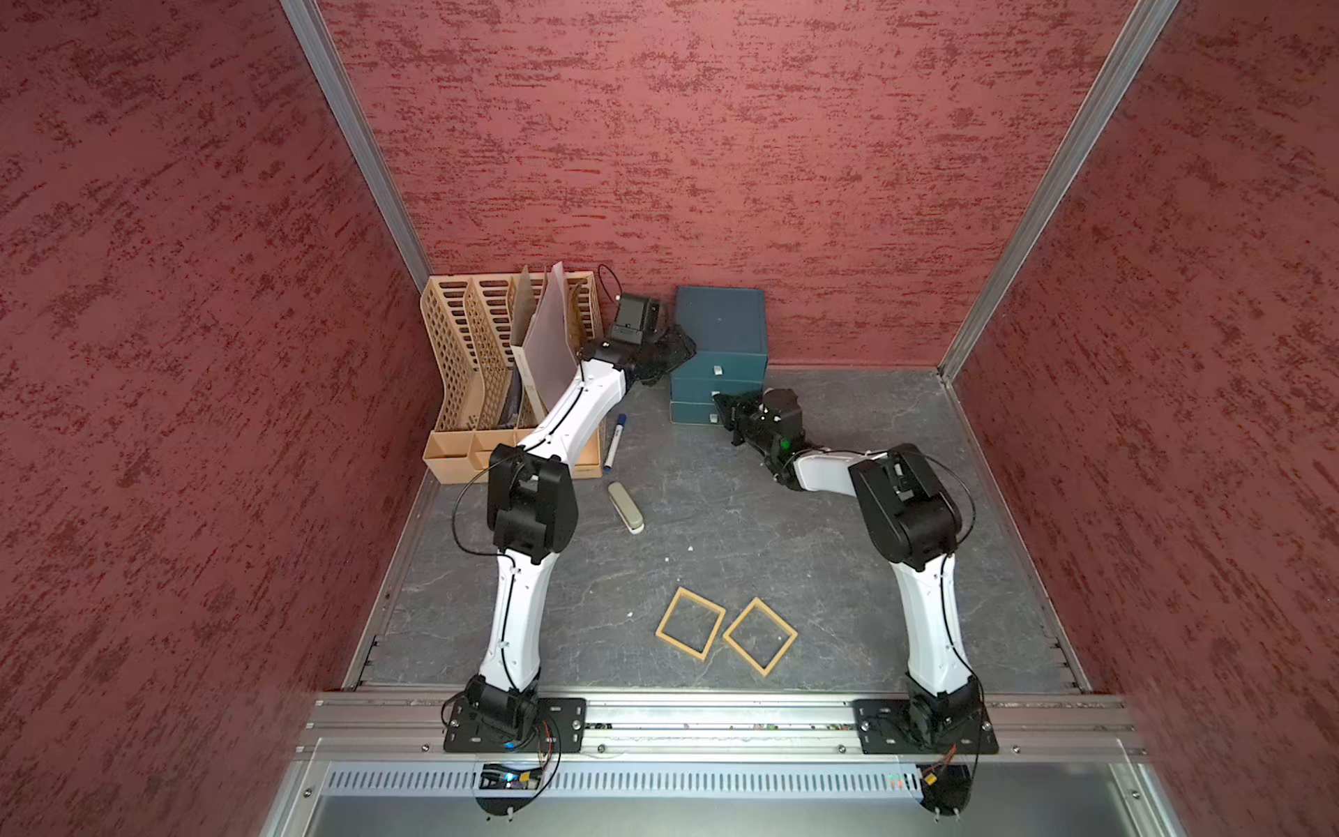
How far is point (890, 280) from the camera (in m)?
1.080
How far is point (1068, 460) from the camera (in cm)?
89.4
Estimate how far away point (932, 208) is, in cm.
95.6
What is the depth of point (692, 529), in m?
0.965
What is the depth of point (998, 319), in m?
1.092
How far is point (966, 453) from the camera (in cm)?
109.8
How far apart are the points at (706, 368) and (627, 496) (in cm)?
29.0
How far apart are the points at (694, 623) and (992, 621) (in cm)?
51.1
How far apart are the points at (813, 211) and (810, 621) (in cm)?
74.4
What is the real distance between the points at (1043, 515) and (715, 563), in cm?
62.6
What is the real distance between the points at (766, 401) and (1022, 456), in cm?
56.8
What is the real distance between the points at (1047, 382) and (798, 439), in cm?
50.2
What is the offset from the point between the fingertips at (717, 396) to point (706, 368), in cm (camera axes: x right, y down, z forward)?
-2.5, -5.2, -5.7
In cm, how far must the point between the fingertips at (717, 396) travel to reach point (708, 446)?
12.1
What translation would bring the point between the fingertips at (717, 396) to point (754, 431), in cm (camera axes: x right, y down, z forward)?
5.9, 6.8, -11.4
